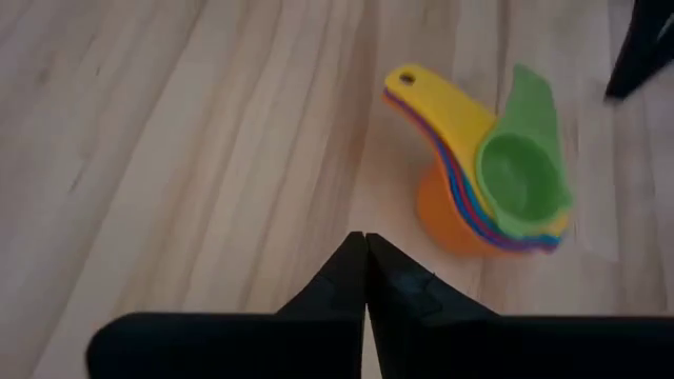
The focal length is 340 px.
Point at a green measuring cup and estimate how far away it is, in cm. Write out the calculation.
Position in the image: (520, 163)
Opposite edges: (507, 99), (532, 234)
Size in the image = √((532 − 507)² + (234 − 99)²) = 137 px
True size ≈ 8.5 cm
Distance = focal length × true size / size in the image = 340 × 8.5 / 137 = 21.1 cm
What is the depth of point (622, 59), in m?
0.20
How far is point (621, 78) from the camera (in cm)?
20.0
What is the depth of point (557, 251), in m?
0.28
